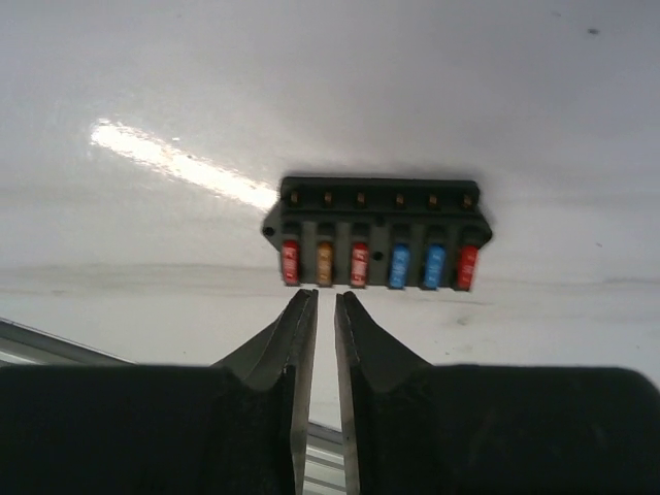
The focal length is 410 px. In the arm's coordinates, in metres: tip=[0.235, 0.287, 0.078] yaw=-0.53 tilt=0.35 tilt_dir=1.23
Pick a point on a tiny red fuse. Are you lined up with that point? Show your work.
Tiny red fuse: at (290, 248)
Where the gripper would land: (325, 256)
Offset right in the image ~ -0.014 m
Offset up in the image ~ 0.004 m
Image right, in the arm's axes = (cos(yaw), sin(yaw)) = (cos(-0.53), sin(-0.53)) = (0.863, -0.506)
Image up, in the arm's axes = (-sin(yaw), cos(yaw)) = (0.506, 0.863)
Move = offset right * image right + offset up * image up = -0.014 * (0.863, -0.506) + 0.004 * (0.506, 0.863) = (-0.010, 0.011) m
Target = tip + move = (0.235, 0.287) + (-0.010, 0.011) = (0.225, 0.298) m
Length of the move = sqrt((-0.010)**2 + 0.011**2) = 0.015 m
Lined up (within 0.02 m)? 0.015 < 0.02, so yes
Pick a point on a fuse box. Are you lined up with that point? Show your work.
Fuse box: at (361, 232)
Where the gripper would land: (325, 256)
Offset right in the image ~ 0.015 m
Offset up in the image ~ 0.010 m
Image right, in the arm's axes = (cos(yaw), sin(yaw)) = (cos(-0.53), sin(-0.53)) = (0.863, -0.506)
Image up, in the arm's axes = (-sin(yaw), cos(yaw)) = (0.506, 0.863)
Move = offset right * image right + offset up * image up = 0.015 * (0.863, -0.506) + 0.010 * (0.506, 0.863) = (0.018, 0.001) m
Target = tip + move = (0.235, 0.287) + (0.018, 0.001) = (0.253, 0.288) m
Length of the move = sqrt(0.018**2 + 0.001**2) = 0.018 m
Lined up (within 0.02 m)? 0.018 < 0.02, so yes
